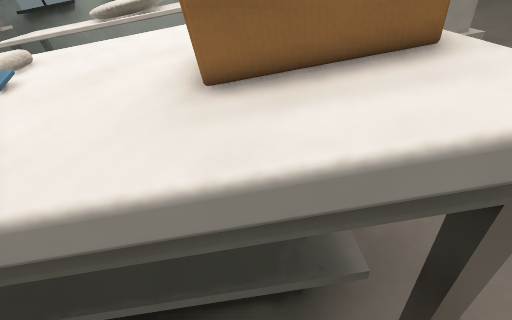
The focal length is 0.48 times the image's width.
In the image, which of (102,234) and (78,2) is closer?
(102,234)

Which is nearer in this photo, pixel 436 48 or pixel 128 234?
pixel 128 234

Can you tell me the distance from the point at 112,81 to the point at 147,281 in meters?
0.54

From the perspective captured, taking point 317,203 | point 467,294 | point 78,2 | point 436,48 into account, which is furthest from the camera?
point 78,2

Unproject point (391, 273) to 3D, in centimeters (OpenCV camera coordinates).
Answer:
(51.2, 42.9, 95.0)

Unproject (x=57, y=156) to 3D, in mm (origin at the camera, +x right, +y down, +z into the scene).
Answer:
(-237, -4, 300)

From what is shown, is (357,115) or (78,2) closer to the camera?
(357,115)

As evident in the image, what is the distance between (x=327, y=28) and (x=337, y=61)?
53mm

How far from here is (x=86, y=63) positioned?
722 millimetres

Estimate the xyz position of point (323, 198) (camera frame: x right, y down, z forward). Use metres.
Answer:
(0.062, 0.035, 0.231)

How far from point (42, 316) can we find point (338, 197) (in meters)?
0.89

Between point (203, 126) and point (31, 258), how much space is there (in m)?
0.22

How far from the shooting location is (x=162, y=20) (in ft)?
16.03

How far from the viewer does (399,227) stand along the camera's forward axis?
1096 mm

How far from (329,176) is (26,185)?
1.001ft

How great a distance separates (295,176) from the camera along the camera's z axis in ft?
0.71

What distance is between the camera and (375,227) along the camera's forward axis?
111.5 cm

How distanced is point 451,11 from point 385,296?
2.57 meters

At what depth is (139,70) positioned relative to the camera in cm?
56.1

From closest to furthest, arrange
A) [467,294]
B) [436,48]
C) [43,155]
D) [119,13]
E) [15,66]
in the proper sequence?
[43,155] < [436,48] < [467,294] < [15,66] < [119,13]

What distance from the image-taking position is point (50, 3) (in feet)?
14.94

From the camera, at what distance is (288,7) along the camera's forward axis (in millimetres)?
346

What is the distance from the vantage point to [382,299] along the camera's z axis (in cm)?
88.6
